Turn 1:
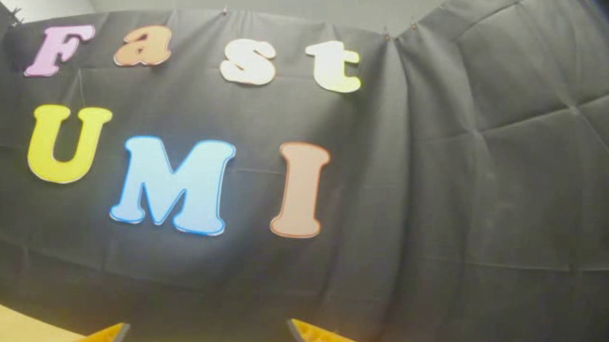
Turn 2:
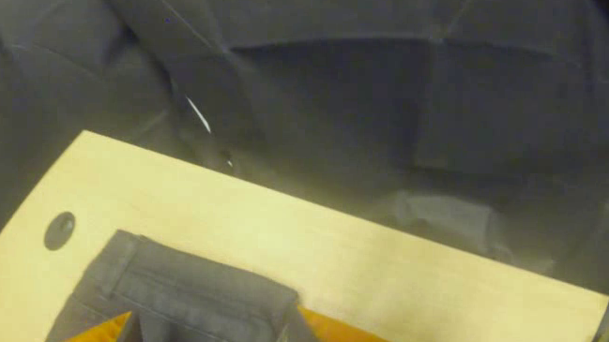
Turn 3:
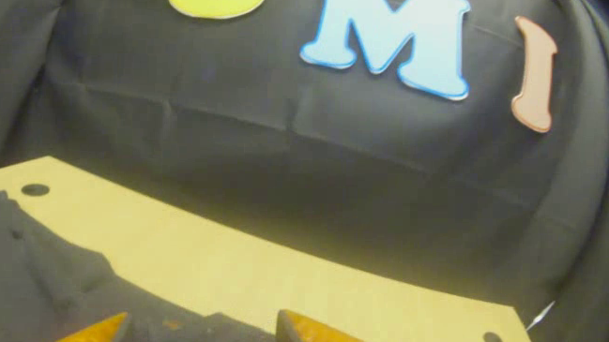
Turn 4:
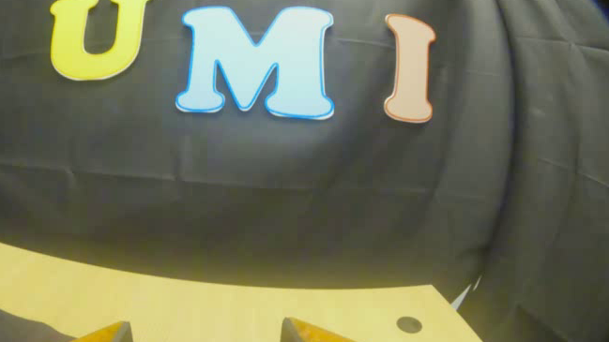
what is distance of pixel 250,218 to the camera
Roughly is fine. 71 centimeters
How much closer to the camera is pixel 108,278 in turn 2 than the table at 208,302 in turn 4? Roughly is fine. 30 centimeters
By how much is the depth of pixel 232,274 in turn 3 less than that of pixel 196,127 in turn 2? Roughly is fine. 30 centimeters
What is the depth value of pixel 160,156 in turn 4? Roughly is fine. 66 centimeters
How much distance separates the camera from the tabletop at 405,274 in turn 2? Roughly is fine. 16 centimeters
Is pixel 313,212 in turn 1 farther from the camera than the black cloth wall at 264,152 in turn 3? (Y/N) Y
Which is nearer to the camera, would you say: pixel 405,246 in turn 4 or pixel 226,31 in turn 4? pixel 226,31 in turn 4
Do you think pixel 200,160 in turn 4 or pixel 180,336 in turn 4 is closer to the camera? pixel 180,336 in turn 4
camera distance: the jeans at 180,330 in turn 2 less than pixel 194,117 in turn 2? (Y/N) Y
